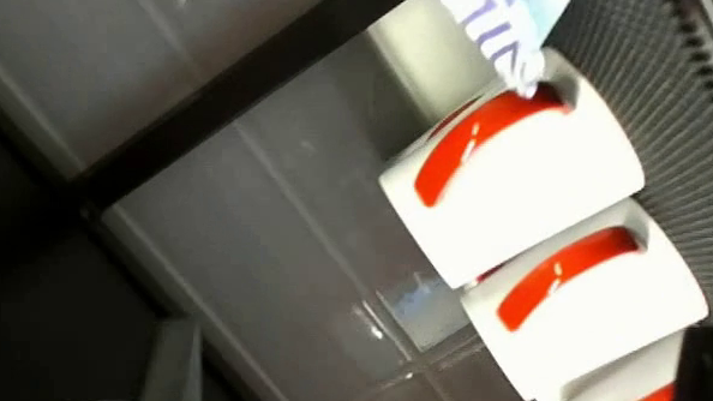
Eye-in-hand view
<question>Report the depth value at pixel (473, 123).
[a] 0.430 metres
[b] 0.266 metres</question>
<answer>a</answer>
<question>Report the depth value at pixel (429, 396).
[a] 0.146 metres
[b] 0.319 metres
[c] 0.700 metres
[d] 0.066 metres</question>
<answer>c</answer>
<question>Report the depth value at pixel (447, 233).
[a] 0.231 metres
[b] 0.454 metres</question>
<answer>b</answer>
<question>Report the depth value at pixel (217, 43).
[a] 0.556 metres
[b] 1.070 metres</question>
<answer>a</answer>
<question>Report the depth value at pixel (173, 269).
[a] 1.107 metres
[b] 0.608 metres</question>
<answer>b</answer>
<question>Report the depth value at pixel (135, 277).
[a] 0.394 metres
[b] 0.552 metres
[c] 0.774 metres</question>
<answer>b</answer>
